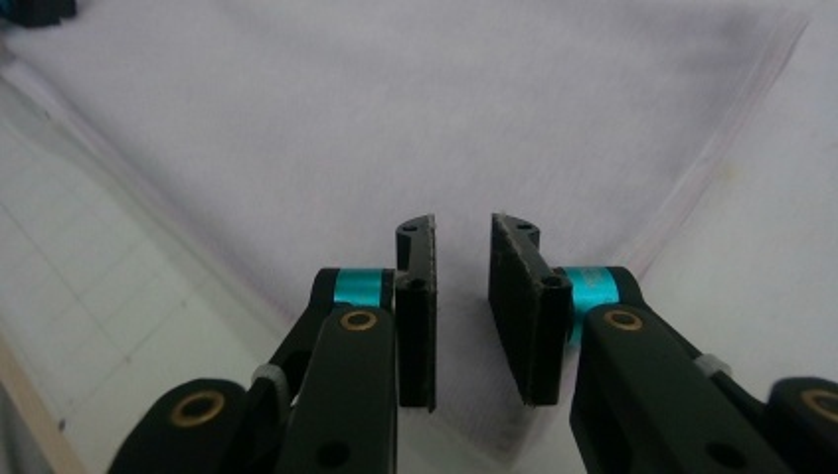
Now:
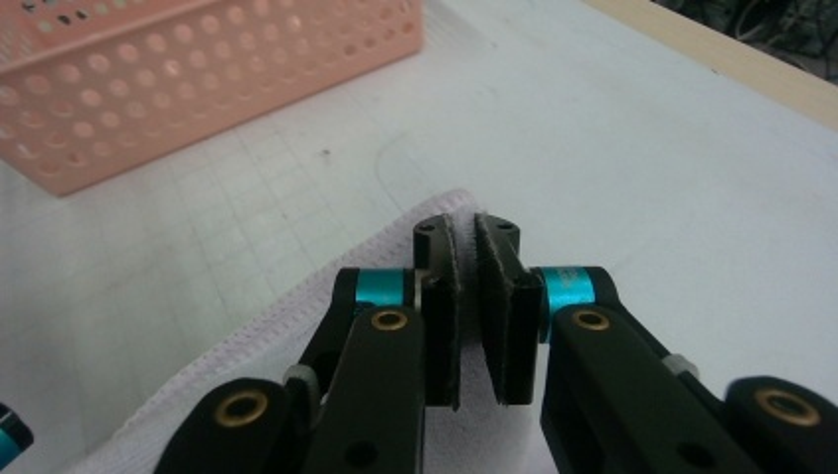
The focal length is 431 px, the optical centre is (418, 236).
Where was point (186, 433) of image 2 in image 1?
on the gripper
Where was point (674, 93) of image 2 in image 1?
out of view
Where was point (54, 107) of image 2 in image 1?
out of view
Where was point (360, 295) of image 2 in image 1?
on the gripper
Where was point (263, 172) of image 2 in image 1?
out of view
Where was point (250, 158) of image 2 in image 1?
out of view
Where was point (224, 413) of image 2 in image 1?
on the gripper
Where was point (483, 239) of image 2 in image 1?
on the gripper
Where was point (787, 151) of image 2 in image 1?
out of view
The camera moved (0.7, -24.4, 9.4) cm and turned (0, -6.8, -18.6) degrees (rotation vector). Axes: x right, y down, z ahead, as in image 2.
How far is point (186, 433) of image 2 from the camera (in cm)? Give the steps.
Same point in image 1: it moves with the camera, so can't triangulate
Estimated depth ≈ 5.1 cm
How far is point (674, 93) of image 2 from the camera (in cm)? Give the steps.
Same point in image 1: out of view, so can't triangulate
Estimated depth ≈ 27.4 cm
